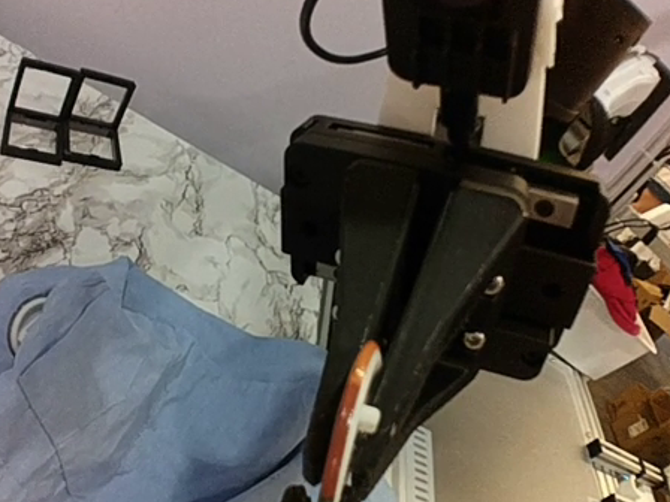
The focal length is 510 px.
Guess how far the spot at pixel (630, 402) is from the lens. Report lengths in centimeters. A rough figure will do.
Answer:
~260cm
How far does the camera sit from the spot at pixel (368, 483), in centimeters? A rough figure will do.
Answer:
~10cm
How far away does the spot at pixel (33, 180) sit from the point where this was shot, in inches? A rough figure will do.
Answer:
~17in
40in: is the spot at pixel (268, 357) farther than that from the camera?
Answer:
no
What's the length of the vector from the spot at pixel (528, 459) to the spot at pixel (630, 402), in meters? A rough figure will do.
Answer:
~2.55m
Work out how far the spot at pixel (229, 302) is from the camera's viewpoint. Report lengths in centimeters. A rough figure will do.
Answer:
~50cm
